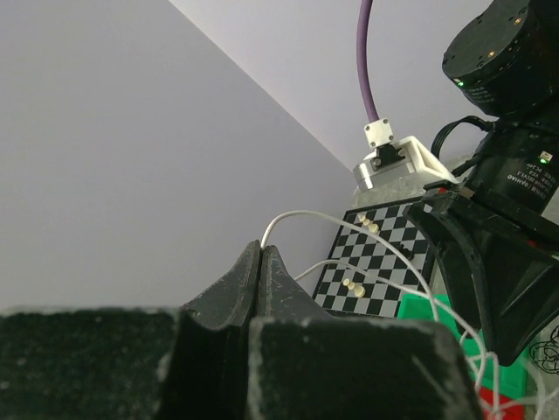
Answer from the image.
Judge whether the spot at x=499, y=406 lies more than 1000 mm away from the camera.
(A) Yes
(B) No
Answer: B
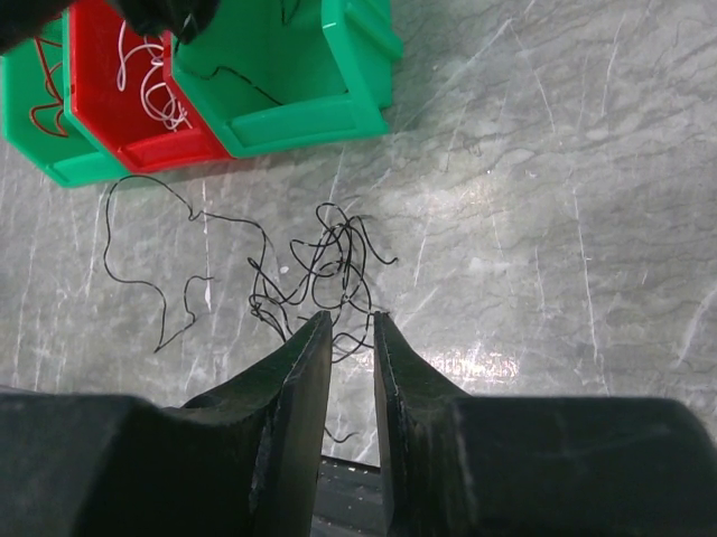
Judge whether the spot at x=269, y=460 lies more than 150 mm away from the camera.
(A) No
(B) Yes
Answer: A
